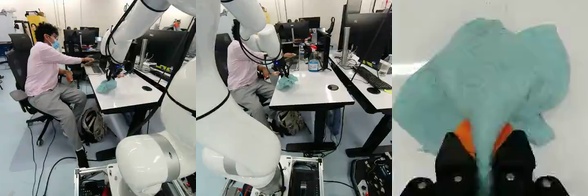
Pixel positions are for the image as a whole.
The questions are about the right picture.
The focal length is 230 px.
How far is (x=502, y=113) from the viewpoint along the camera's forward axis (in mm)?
145

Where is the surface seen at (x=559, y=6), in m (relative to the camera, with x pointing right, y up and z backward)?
(0.089, 0.120, -0.301)

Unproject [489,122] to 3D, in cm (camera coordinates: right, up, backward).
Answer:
(-0.1, -1.4, -14.2)

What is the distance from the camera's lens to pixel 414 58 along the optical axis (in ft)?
0.942

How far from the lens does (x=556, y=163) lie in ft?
0.946

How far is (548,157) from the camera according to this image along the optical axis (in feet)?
0.945

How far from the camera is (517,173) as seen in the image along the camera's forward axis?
0.393ft

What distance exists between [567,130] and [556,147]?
2.5 cm

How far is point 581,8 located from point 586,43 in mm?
48

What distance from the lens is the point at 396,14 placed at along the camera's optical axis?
28.9cm

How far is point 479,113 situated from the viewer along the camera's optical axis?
0.143 m

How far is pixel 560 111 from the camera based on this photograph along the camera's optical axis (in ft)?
0.959

